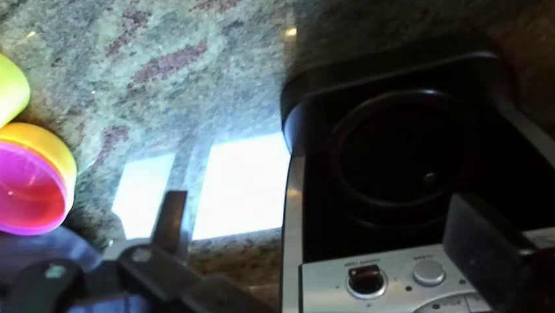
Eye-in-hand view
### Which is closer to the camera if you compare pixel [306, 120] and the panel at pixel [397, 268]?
the panel at pixel [397, 268]

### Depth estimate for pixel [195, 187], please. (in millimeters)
540 mm

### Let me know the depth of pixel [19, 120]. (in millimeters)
487 mm

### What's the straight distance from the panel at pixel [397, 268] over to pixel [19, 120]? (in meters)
0.415 m

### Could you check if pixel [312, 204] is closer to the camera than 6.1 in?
no

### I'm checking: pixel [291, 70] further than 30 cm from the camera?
yes

